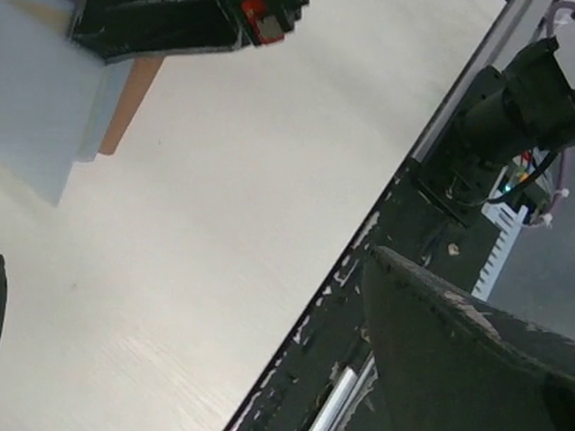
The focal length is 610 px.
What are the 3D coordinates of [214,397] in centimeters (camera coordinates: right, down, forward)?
(-5.2, 12.7, 42.9)

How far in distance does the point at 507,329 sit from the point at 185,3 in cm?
15.3

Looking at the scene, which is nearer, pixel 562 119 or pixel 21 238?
pixel 21 238

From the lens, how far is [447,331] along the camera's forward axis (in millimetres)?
105

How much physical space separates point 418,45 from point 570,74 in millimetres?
182

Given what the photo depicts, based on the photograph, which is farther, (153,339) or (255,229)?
(255,229)

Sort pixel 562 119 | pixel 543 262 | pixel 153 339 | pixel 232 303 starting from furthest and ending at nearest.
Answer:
pixel 543 262, pixel 562 119, pixel 232 303, pixel 153 339

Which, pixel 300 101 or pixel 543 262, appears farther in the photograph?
pixel 543 262

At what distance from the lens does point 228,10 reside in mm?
184

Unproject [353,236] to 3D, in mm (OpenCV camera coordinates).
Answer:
(54, 17, 536)

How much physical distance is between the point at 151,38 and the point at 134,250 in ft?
0.790

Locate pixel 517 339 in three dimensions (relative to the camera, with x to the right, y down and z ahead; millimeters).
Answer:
(33, 18, 96)

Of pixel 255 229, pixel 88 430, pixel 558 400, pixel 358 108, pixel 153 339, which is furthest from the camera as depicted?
pixel 358 108

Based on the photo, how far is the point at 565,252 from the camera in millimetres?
654

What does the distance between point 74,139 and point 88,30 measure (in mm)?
63

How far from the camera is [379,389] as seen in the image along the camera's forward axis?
49.1 cm

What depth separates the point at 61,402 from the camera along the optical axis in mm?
377

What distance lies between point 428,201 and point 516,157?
0.321ft

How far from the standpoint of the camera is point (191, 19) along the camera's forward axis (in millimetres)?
208

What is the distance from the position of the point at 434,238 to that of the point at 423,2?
0.915 ft

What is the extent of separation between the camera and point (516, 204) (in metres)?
0.643

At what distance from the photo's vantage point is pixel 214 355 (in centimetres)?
43.8

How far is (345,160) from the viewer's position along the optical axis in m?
0.557
